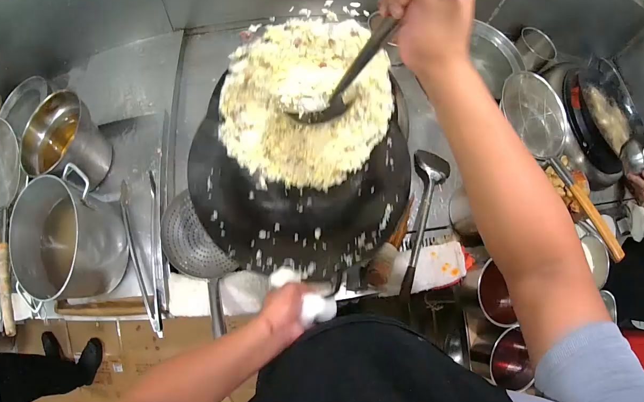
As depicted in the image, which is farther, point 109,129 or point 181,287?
point 109,129

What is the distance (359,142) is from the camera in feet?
2.305

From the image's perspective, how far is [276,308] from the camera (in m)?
0.480

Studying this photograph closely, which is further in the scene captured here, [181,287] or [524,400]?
[181,287]

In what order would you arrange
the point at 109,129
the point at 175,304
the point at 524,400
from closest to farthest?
the point at 524,400, the point at 175,304, the point at 109,129

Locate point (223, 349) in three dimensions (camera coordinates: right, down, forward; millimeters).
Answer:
(-145, 210, 420)

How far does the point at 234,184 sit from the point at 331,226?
0.750 feet

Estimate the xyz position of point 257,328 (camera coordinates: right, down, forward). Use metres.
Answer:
(-0.099, 0.187, 0.454)

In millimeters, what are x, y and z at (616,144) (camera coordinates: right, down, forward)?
(1071, -226, 823)

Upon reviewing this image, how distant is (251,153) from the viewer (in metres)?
0.695

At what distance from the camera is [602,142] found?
2.907 feet

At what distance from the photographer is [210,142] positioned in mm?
652

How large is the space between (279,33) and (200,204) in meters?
0.356

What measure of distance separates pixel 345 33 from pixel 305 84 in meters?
0.127

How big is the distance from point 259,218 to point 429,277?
43.6 cm

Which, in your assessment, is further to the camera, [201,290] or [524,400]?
[201,290]

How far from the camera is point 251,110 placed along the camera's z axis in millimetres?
656

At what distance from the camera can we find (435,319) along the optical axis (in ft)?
3.561

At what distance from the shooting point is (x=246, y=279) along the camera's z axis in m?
0.723

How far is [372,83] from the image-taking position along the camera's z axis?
614mm

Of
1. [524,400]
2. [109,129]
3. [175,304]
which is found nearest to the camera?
[524,400]

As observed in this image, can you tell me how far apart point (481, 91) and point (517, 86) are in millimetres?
649

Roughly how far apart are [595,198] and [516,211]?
1.138 metres
